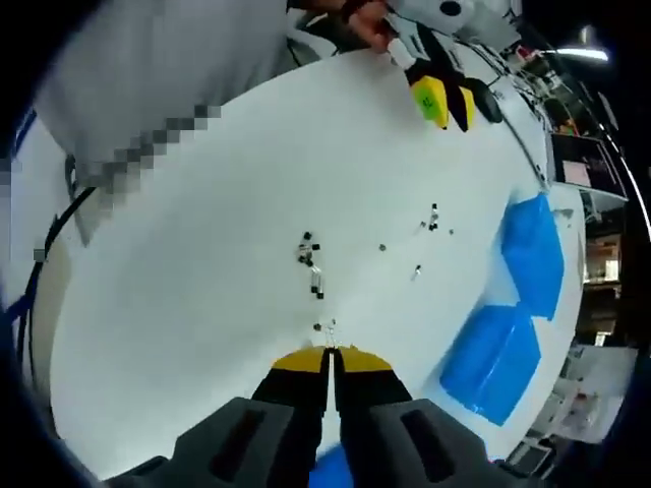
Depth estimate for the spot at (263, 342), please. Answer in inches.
5.4 inches
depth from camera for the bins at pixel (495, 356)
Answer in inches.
5.3 inches
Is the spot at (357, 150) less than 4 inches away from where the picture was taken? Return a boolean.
false
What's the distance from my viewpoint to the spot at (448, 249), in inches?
7.3 inches
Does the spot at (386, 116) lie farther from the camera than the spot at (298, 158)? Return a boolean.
true
